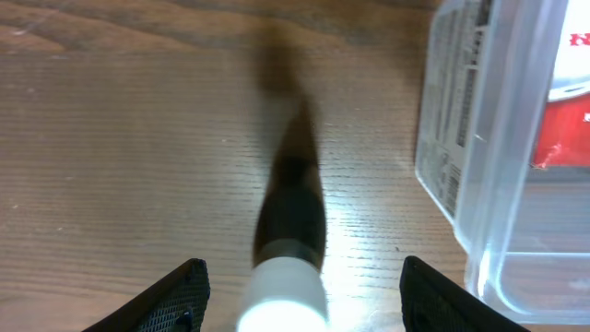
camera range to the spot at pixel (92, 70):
17.5 cm
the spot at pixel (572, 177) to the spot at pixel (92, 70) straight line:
30.4 cm
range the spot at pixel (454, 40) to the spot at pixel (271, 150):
11.3 cm
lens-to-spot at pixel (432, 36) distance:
16.1 cm
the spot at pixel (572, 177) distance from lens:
18.9 cm
